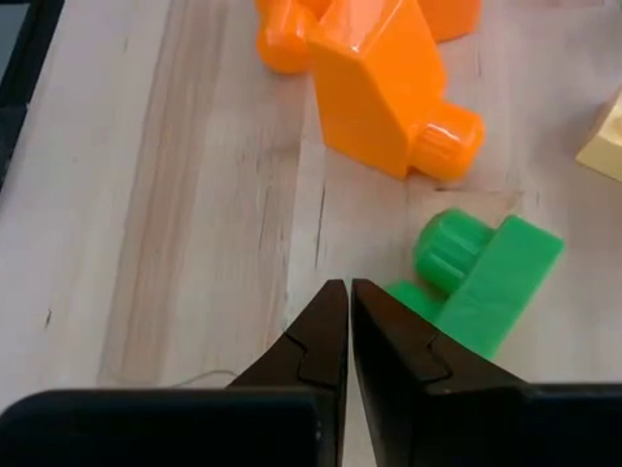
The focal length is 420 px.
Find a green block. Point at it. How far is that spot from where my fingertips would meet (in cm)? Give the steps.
Where the fingertips would meet: at (356, 302), depth ≈ 10.9 cm
Green block: at (489, 265), depth ≈ 12.7 cm
Ahead = object depth - fingertip depth = 12.7 - 10.9 = 1.8 cm
Right of the fingertips ≈ 4.2 cm
Down from the fingertips ≈ -0.8 cm
Straight-line distance = √(ahead² + right² + down²) = √(1.8² + 4.2² + (-0.8)²) = 4.6 cm
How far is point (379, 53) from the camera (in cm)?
12.6
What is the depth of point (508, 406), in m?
0.037
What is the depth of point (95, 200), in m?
0.187
